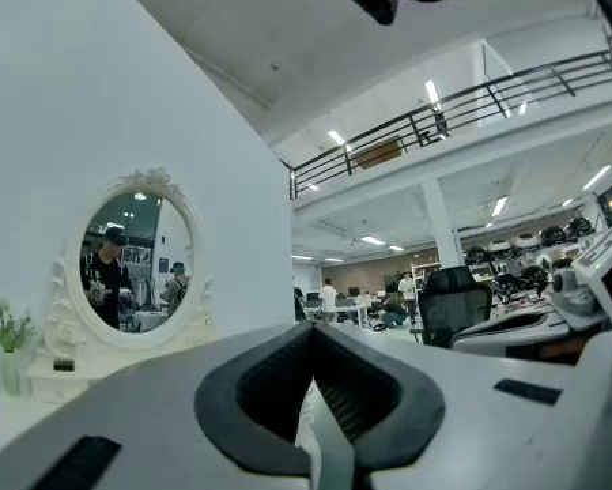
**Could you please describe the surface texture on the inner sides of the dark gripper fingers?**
The inner sides have a ribbed, ridged texture.

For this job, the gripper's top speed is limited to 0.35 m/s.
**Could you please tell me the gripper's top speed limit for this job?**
0.35 m/s

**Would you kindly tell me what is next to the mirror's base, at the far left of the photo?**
A green plant in a vase

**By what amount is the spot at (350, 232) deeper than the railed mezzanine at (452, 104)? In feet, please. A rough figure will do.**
8 feet

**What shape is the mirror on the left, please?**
The mirror is oval.

